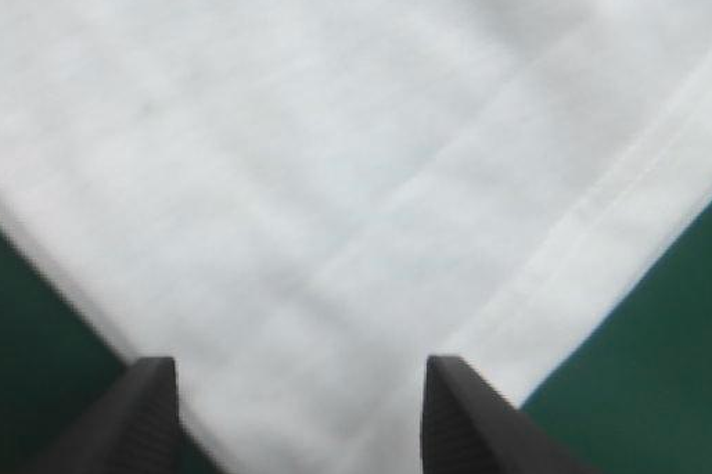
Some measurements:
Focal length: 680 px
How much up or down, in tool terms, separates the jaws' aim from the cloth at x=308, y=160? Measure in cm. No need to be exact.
4 centimetres up in the tool frame.
